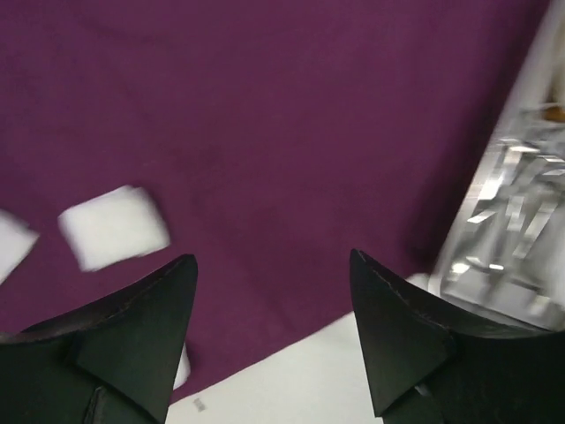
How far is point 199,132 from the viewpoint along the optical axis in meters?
0.247

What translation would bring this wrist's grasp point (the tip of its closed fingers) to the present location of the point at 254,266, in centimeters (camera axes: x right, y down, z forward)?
(-1.7, 1.9, 11.2)

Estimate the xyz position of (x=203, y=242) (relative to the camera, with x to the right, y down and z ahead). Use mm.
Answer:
(-60, 21, 260)

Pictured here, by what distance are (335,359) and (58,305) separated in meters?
0.222

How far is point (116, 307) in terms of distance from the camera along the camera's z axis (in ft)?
0.286

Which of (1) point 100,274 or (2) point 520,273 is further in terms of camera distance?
(1) point 100,274

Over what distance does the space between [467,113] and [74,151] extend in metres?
0.280

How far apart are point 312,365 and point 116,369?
0.719 ft

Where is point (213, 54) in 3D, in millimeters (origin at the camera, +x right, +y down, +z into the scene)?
(-49, -110, 238)

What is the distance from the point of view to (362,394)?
0.275m

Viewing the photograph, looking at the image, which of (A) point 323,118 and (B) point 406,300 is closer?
(B) point 406,300

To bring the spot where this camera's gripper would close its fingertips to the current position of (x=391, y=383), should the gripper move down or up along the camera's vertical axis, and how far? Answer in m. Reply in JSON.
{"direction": "down", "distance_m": 0.026}

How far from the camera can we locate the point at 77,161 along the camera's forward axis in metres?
0.254

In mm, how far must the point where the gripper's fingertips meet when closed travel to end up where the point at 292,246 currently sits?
109

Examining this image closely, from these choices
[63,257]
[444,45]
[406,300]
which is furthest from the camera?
[63,257]

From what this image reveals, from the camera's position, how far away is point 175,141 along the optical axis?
0.816ft

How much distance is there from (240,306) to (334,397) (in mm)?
105

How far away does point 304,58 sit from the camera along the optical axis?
236 mm

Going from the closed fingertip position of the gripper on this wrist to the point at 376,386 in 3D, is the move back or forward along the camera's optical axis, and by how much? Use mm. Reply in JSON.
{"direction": "back", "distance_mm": 42}

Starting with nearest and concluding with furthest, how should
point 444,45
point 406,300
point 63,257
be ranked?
point 406,300 → point 444,45 → point 63,257

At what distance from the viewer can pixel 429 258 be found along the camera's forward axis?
0.255 metres

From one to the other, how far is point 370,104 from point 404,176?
0.182ft

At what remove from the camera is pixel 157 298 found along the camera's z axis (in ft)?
0.337

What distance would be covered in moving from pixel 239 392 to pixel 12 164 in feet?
0.806

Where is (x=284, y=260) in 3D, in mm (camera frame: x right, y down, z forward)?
(0, 34, 259)

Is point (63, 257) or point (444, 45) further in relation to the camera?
point (63, 257)

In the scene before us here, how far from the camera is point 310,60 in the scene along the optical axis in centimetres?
23.6
